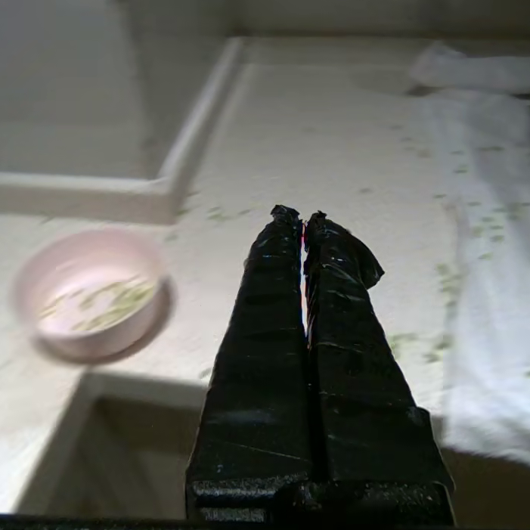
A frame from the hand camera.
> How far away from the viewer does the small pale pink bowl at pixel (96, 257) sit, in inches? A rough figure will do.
17 in
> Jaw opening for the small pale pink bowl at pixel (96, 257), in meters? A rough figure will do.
0.12 m
